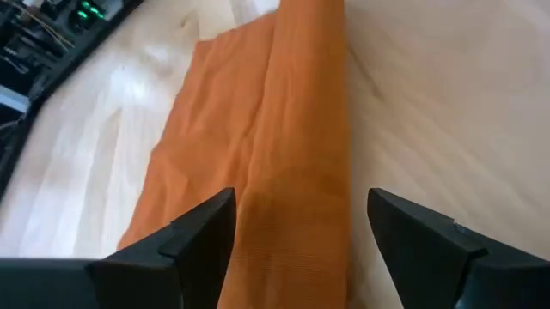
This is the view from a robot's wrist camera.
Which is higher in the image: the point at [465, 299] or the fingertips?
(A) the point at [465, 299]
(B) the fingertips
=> B
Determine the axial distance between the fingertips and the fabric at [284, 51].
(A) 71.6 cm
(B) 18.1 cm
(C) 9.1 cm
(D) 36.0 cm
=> C
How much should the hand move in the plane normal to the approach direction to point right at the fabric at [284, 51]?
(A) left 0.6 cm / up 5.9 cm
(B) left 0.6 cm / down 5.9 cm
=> A
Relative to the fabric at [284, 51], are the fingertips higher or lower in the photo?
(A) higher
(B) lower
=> B
